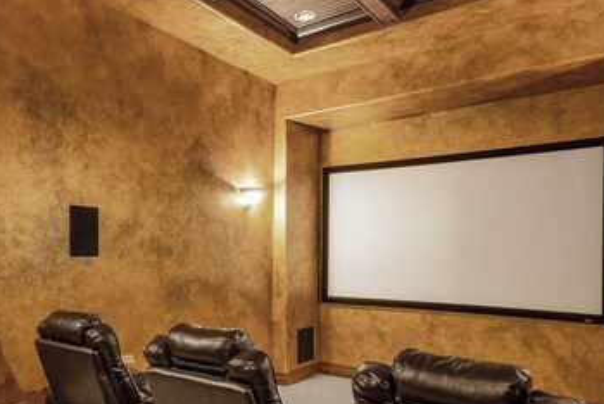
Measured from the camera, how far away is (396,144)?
6208 mm

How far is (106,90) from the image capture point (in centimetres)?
407

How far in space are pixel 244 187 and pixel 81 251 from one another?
222 cm

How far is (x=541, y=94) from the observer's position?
550cm

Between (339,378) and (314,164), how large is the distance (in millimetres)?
2636

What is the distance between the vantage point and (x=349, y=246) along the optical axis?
20.8ft

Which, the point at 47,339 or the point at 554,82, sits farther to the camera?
the point at 554,82

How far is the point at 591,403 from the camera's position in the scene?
5.00 metres

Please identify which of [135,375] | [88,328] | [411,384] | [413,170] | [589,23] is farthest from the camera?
[413,170]

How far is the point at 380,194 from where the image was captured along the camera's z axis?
20.3 ft

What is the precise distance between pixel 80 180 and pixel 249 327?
2.56 meters

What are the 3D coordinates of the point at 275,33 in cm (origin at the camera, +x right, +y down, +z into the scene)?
(-30, -158, 509)

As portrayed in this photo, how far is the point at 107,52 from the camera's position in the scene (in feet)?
13.5

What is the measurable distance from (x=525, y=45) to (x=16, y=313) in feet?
15.1

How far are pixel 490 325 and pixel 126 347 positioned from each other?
364cm

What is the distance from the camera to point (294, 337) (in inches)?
233

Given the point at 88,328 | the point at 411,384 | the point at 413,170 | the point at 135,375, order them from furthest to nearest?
the point at 413,170 > the point at 135,375 > the point at 88,328 > the point at 411,384

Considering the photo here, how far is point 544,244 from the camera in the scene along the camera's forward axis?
5.28m

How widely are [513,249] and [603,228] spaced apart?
728mm

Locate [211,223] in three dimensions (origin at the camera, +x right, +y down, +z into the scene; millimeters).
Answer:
(-941, 227, 5126)

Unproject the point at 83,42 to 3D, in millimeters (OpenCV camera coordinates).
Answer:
(-1720, -1246, 3907)

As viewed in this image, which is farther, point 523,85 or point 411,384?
point 523,85
